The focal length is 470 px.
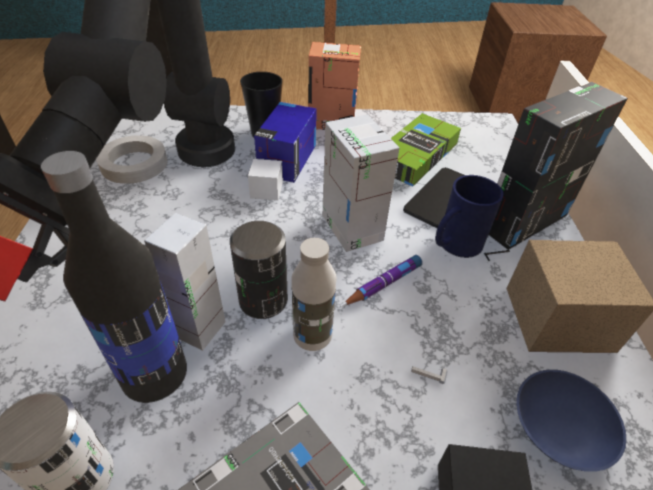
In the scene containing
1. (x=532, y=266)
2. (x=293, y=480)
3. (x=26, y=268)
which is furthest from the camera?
(x=532, y=266)

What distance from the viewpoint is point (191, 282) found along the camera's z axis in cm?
50.8

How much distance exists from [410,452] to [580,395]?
0.21 meters

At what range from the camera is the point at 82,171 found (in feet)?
1.15

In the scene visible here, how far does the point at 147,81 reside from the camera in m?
0.49

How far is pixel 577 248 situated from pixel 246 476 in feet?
1.56

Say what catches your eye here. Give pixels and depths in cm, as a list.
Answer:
- marker (384, 280): 65.5 cm
- box (552, 159): 61.8 cm
- can (260, 268): 54.9 cm
- bowl (571, 420): 53.3 cm

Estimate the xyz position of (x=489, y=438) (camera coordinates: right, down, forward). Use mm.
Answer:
(180, 214, 520)

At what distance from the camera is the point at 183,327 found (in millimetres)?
568

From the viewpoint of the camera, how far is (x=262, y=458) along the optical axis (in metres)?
0.49

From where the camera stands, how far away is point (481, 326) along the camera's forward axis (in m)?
0.63

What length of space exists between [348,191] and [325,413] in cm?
28.6

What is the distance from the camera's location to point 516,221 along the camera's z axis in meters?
0.69

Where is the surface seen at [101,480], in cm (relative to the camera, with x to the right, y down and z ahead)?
(-21.4, 22.4, 45.6)

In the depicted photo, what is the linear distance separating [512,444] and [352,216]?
343 mm

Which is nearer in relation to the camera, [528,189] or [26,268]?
[26,268]

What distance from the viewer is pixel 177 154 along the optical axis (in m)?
0.88

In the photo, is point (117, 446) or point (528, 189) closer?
point (117, 446)
